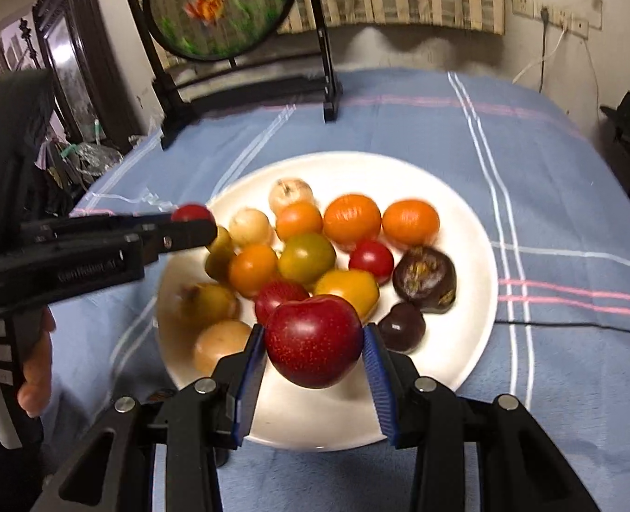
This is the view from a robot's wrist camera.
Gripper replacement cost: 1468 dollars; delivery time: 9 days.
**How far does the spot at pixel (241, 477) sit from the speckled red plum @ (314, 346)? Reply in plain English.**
The vector from the speckled red plum @ (314, 346) to the spot at pixel (241, 477) has a length of 12.0 cm.

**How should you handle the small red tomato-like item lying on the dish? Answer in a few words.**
Gently, without squeezing it

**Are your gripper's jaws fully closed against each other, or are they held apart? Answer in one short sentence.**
My jaws are held apart, partly open around a round red fruit.

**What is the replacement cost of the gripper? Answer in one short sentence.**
The gripper replacement cost is 1468 dollars.

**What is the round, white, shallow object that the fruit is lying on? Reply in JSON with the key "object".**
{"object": "plate"}

